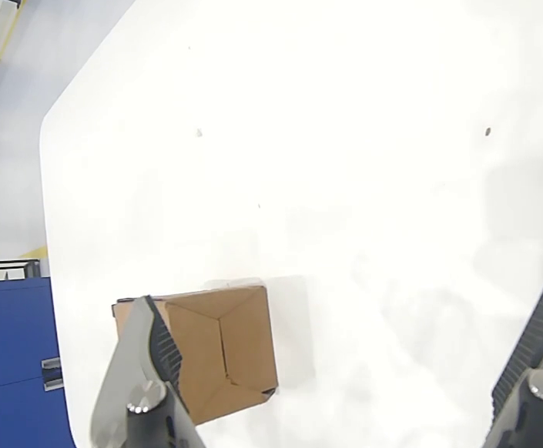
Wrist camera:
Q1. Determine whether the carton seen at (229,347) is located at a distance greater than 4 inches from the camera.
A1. yep

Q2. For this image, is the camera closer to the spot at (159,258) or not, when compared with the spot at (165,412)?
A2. nope

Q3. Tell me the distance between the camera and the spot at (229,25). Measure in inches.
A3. Roughly 12.8 inches from the viewpoint.

